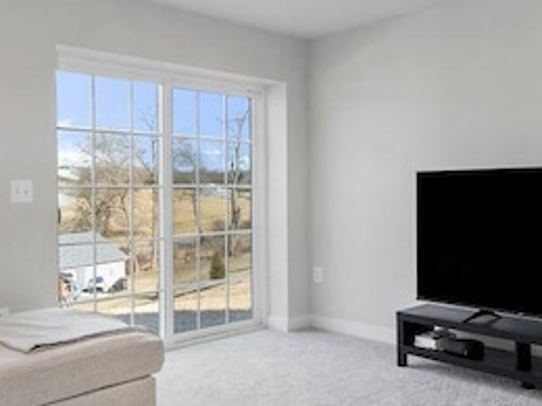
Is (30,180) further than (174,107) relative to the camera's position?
No

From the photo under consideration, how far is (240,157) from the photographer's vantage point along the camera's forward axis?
194 inches

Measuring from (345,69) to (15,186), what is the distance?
250 cm

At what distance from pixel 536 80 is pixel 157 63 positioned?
8.10ft

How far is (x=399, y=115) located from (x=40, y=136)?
237 cm

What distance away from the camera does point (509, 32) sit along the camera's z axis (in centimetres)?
364

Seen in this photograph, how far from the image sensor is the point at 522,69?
3593 millimetres

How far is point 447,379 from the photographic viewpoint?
137 inches

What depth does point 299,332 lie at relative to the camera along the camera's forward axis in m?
4.83

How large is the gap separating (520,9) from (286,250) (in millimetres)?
2489

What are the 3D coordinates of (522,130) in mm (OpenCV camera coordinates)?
(1570, -457, 3605)

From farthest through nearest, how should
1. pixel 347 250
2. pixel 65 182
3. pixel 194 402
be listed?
pixel 347 250 → pixel 65 182 → pixel 194 402

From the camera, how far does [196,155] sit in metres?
4.61

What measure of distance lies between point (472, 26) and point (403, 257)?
167cm

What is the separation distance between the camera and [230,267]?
190 inches

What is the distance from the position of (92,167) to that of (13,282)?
90cm

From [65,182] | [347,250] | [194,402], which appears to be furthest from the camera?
[347,250]

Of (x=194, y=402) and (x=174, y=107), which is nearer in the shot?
(x=194, y=402)

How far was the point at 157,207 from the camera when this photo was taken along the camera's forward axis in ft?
14.4

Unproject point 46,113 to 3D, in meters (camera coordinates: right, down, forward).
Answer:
(-1.30, -0.53, 3.67)

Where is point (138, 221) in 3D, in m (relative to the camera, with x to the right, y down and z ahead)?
(-0.90, 0.12, 4.28)

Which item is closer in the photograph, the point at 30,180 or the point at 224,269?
the point at 30,180

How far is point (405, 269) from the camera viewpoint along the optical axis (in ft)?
14.0
